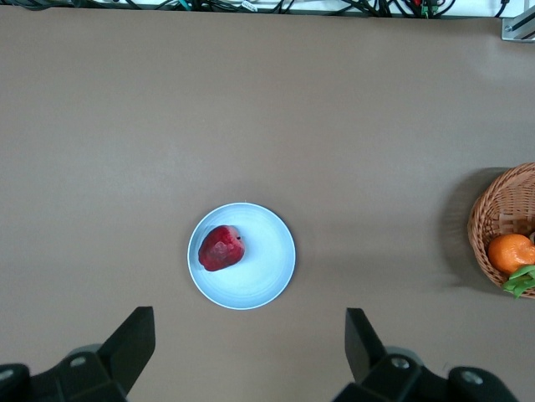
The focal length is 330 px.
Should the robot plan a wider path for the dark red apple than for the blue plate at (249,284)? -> no
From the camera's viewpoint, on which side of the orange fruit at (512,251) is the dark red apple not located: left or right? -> right
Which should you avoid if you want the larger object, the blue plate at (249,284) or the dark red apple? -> the dark red apple
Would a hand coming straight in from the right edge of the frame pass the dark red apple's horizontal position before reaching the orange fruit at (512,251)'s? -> no
